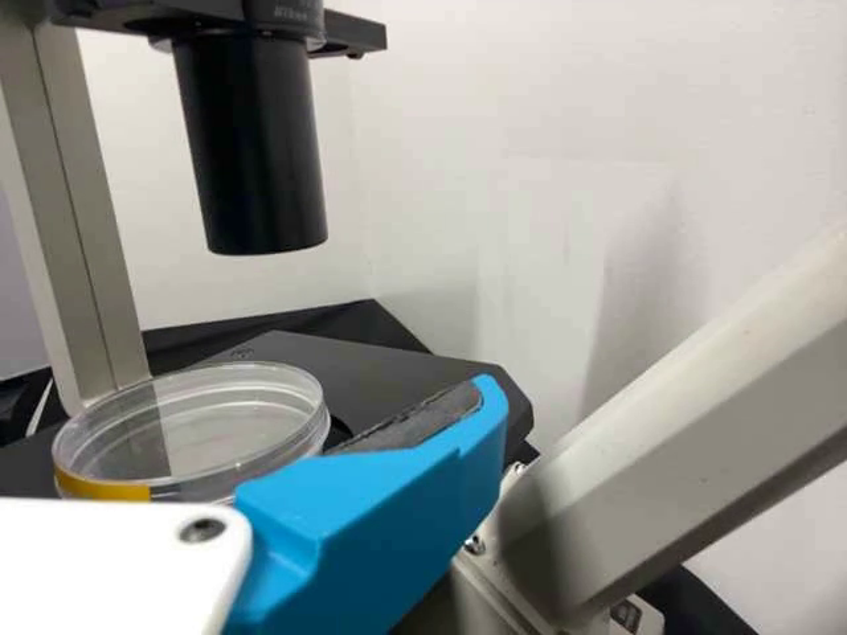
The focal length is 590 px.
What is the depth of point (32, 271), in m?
0.311
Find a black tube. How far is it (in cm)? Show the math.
Location: (245, 82)
Opposite edges: (238, 34), (265, 253)
Apparent size = √((265 − 238)² + (253 − 34)²) = 221 px
True size ≈ 7.3 cm
Depth = focal length × true size / apparent size = 590 × 7.3 / 221 = 19.5 cm
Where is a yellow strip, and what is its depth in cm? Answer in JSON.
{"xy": [74, 486], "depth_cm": 19.1}
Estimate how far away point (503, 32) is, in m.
0.530
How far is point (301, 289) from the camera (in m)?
1.182
